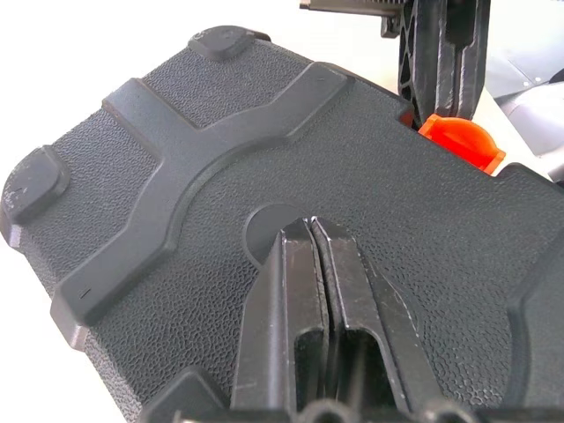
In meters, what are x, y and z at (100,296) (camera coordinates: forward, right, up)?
(0.102, -0.054, -0.025)

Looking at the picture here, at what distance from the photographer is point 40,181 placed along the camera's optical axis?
0.13 meters

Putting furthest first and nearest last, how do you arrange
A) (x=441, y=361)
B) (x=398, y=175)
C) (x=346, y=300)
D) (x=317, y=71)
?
(x=317, y=71) → (x=398, y=175) → (x=441, y=361) → (x=346, y=300)

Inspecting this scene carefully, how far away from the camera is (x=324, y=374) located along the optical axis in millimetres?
61

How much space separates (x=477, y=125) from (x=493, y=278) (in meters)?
0.06

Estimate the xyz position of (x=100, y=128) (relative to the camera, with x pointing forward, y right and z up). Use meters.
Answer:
(0.139, -0.074, 0.035)

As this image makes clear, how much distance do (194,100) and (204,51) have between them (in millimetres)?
25

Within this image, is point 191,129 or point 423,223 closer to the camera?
point 423,223

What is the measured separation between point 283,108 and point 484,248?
82 mm

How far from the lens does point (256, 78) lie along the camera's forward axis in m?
0.14

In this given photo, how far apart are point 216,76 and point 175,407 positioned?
4.78 inches

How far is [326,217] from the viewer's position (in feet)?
0.36

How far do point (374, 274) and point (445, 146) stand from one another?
75mm

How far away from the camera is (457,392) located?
8.3 cm

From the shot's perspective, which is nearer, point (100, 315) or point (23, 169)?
point (100, 315)

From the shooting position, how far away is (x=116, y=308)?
10.3cm

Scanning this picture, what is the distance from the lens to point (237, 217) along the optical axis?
11.0cm

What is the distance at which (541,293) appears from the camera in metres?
0.09

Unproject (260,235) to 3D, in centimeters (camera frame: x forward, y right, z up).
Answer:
(10.6, -0.6, -0.7)

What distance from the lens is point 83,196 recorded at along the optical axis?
124 millimetres

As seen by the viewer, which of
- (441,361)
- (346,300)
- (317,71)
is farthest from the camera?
(317,71)

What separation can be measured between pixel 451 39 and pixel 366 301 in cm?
11.2

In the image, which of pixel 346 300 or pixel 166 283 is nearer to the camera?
pixel 346 300
